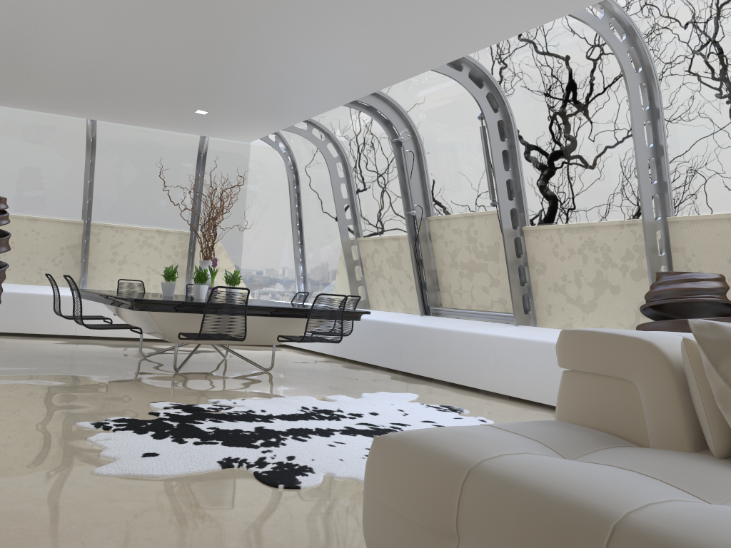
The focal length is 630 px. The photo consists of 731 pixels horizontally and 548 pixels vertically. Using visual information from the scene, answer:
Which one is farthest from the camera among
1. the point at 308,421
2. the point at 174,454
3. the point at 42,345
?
the point at 42,345

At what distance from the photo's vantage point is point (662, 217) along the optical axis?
205 inches

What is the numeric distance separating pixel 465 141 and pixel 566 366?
4.73 metres

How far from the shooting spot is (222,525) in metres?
2.43

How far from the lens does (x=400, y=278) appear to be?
8362mm

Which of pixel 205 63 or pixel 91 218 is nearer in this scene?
pixel 205 63

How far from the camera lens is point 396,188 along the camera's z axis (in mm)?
8128

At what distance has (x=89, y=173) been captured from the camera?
921cm

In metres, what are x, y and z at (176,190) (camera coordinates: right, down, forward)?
(-2.90, -1.29, 9.71)

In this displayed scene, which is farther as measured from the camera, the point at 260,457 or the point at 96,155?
the point at 96,155

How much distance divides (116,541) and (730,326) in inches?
86.9

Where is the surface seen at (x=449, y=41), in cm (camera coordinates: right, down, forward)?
(64, -178, 482)

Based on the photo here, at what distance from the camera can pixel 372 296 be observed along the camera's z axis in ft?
29.5

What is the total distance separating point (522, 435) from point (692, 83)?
3.87 meters

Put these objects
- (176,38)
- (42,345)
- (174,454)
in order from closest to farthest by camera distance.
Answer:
(174,454), (176,38), (42,345)

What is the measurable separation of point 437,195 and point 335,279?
2782 millimetres

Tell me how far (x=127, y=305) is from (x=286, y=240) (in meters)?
4.99

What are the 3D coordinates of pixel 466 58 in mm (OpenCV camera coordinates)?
(953, -2032, 5975)

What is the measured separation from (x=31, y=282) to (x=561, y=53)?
7.96 metres

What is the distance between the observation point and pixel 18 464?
9.90 ft

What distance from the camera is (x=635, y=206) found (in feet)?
17.8

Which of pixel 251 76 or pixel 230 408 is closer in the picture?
pixel 230 408

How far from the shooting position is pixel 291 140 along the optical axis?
949 centimetres
